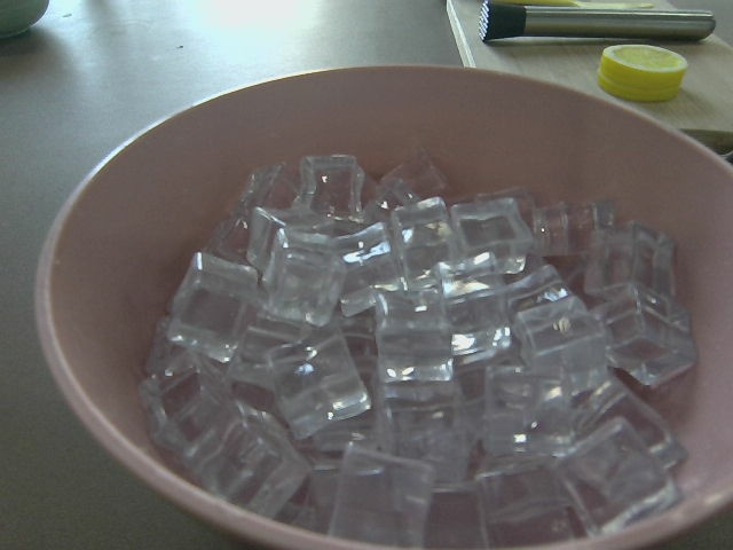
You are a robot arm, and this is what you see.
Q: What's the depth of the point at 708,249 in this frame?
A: approximately 172 millimetres
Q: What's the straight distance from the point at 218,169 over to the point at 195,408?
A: approximately 101 millimetres
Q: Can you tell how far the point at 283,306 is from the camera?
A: approximately 175 millimetres
